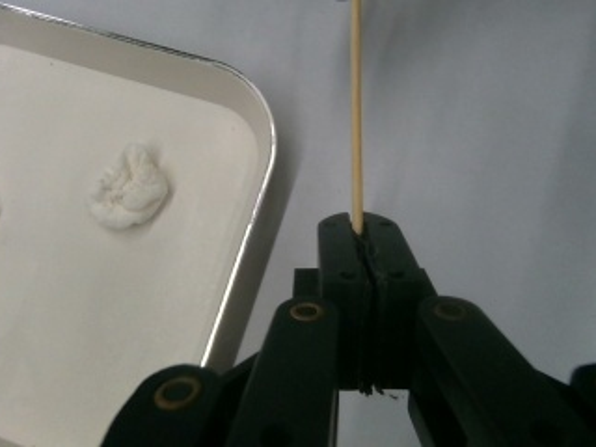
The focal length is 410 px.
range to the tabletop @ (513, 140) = 5 inches
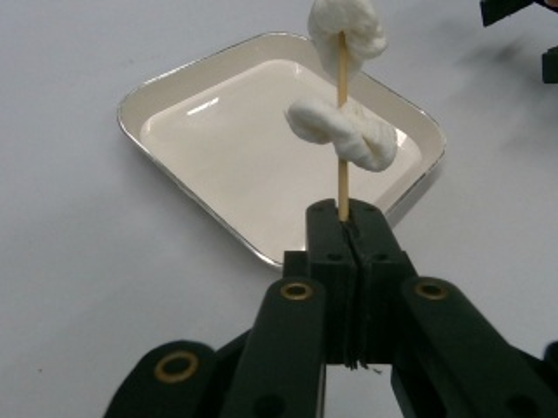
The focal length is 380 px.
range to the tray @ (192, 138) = 9 inches
